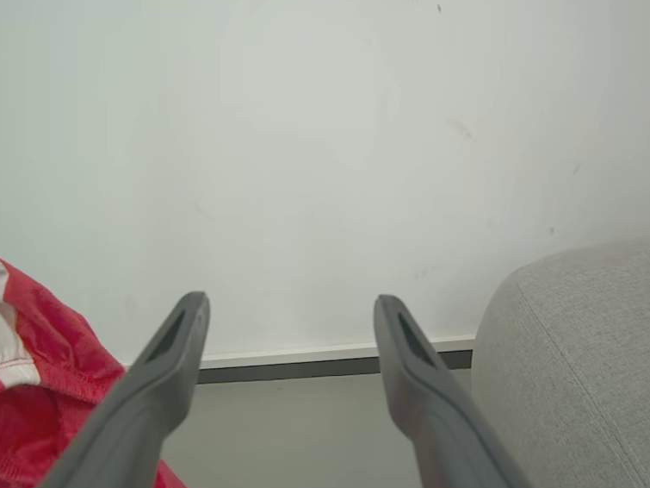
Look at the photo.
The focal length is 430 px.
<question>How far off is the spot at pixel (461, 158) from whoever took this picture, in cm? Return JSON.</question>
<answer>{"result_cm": 64.9}</answer>
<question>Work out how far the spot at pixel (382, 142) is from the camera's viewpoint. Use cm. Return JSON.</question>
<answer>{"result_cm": 65.0}</answer>
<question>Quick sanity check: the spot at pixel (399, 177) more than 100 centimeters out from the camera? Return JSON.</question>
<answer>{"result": false}</answer>
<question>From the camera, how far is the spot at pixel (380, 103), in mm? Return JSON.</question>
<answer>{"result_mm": 629}</answer>
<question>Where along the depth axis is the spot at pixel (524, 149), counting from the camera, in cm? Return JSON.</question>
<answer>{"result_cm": 63.6}</answer>
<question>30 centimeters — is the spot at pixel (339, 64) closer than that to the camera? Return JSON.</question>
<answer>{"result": false}</answer>
